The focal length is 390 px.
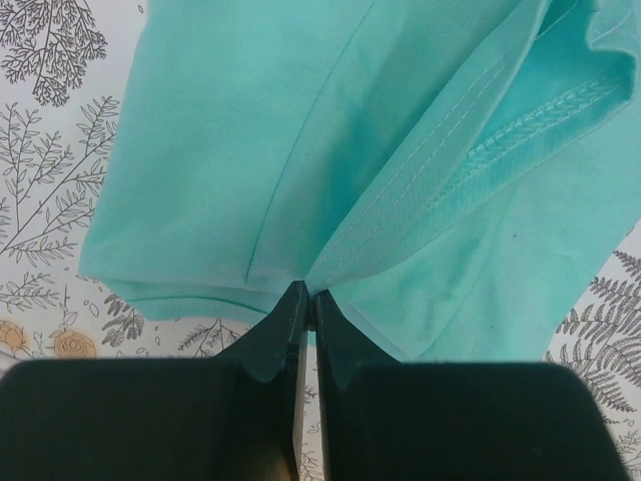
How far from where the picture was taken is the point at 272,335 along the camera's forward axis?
93mm

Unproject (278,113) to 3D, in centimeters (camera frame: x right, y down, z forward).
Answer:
(-1.6, -6.1, 18.3)

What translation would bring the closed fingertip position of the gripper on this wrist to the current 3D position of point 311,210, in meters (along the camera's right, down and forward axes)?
(0.001, -0.035, 0.049)

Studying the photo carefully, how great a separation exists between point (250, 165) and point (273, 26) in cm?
6.2

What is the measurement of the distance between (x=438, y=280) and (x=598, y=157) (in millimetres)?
93

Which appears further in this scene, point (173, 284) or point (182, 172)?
point (173, 284)

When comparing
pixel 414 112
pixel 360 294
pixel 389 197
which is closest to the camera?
pixel 389 197

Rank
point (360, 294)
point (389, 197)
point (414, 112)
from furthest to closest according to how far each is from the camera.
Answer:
point (360, 294)
point (414, 112)
point (389, 197)

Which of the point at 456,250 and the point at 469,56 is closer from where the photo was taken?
the point at 469,56

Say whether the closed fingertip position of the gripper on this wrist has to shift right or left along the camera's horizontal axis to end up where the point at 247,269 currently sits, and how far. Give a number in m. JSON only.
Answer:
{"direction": "left", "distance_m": 0.033}

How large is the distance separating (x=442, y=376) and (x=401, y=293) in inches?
7.03

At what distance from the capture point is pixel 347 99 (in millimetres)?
179

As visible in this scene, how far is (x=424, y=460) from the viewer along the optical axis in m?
0.030

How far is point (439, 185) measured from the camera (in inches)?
6.19

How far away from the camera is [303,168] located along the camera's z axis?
0.627 ft

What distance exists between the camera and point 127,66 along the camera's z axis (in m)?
0.177

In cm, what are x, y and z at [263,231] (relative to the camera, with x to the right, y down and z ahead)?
(-2.5, -0.6, 20.4)

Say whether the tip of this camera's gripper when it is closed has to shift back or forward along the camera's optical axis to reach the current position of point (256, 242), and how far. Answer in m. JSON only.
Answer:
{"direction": "forward", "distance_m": 0.056}

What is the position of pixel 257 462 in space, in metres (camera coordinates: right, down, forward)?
(-0.008, 0.034, 0.060)

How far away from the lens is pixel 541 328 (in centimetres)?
21.9

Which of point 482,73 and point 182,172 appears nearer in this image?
point 482,73

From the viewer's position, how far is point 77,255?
8.45 inches

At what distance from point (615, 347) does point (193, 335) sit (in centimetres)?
24.6

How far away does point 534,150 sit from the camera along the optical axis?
0.542 ft

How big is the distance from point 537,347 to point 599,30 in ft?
0.526

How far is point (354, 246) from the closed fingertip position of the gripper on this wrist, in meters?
0.025

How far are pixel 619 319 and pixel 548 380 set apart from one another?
0.241 metres
